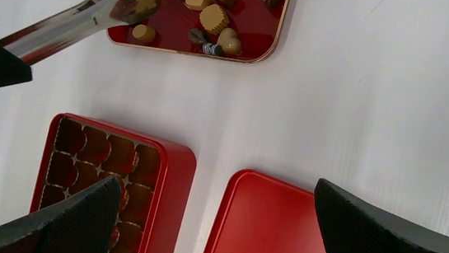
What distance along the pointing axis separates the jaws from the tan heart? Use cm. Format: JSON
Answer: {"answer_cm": 22.0}
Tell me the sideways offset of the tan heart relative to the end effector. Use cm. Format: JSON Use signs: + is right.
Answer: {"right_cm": 1.0}
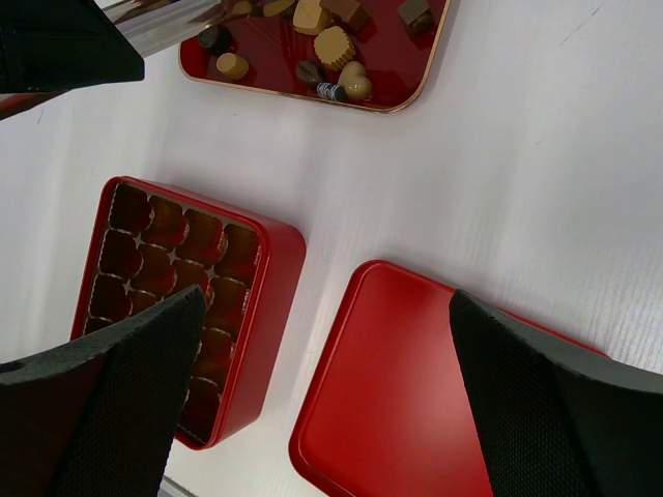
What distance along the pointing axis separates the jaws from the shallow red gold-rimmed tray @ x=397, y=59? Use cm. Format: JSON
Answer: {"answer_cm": 22.0}
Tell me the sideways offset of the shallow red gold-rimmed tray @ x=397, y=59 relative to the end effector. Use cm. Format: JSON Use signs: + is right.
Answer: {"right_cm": 5.0}
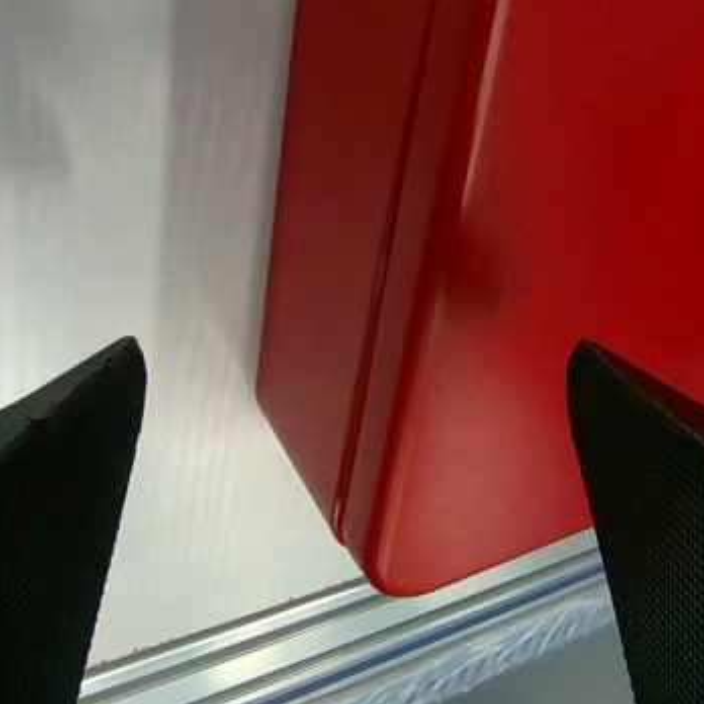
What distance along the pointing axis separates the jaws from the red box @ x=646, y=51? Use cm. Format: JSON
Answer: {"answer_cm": 3.9}
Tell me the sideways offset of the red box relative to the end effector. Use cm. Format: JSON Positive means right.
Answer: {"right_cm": 5.4}
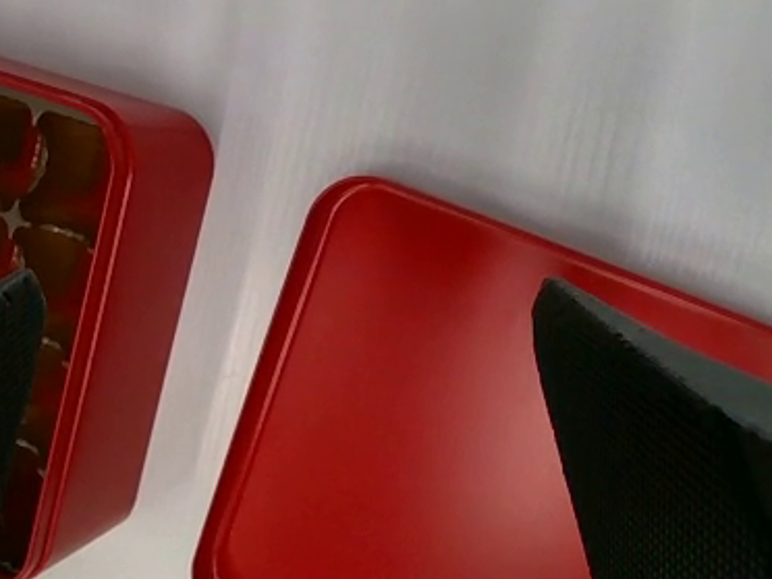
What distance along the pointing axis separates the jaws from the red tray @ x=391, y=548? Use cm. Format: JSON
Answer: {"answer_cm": 0.7}
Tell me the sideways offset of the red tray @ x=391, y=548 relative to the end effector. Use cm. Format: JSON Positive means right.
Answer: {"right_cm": 3.6}
